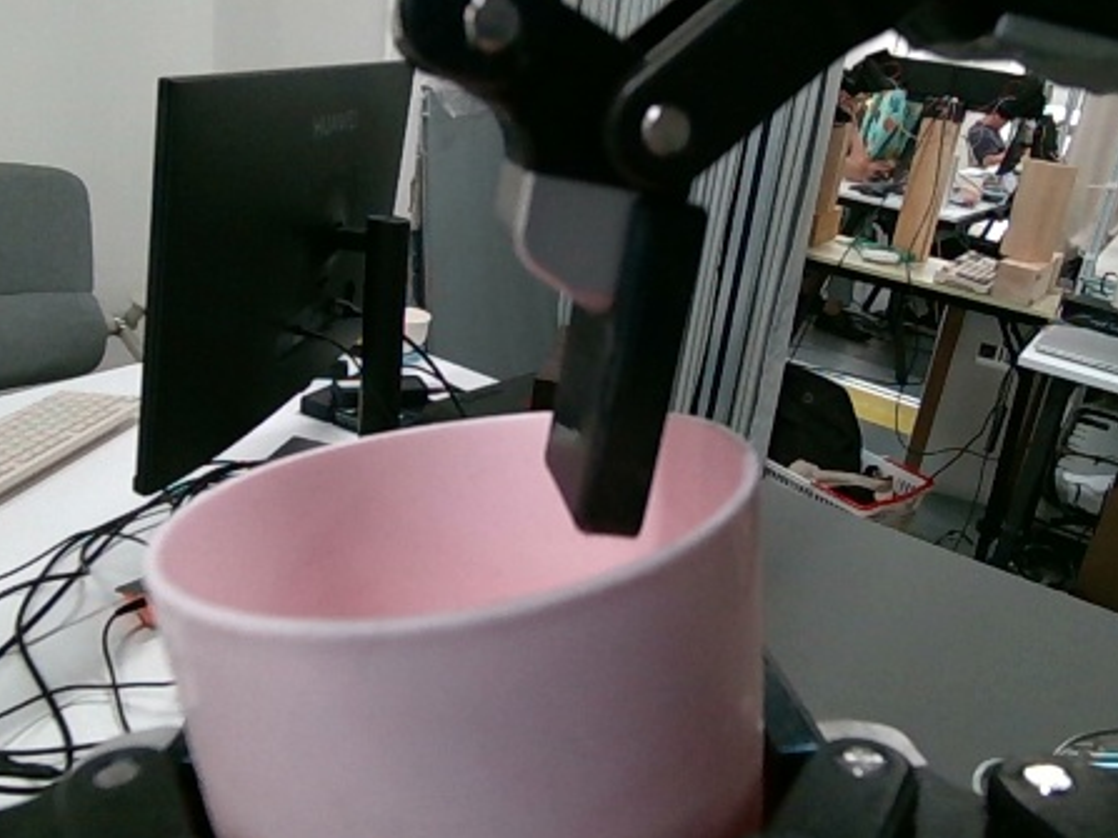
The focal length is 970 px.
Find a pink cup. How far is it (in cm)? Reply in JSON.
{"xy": [468, 711], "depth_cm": 8.2}
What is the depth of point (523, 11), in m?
0.105
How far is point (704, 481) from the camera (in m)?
0.124
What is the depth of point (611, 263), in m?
0.109
